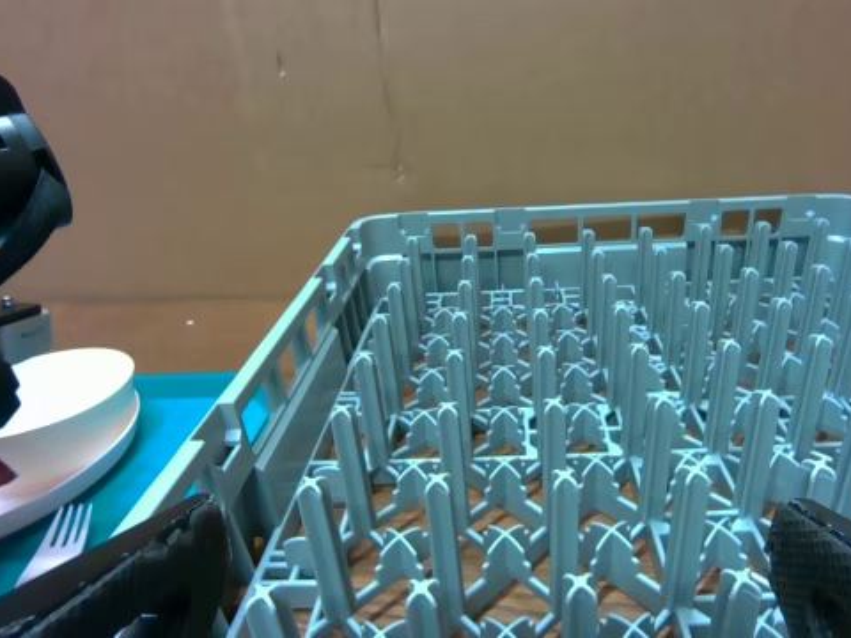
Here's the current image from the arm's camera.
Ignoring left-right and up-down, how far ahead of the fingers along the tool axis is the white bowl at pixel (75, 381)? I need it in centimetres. 28.1
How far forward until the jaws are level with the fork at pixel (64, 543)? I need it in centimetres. 16.7
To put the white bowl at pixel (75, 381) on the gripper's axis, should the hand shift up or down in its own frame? down
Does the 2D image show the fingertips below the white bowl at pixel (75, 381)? yes
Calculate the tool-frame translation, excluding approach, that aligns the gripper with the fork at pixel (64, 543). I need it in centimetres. left: 24.8 / down: 18.0
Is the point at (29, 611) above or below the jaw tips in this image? below
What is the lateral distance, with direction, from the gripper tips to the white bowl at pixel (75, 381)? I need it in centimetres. left: 30.8
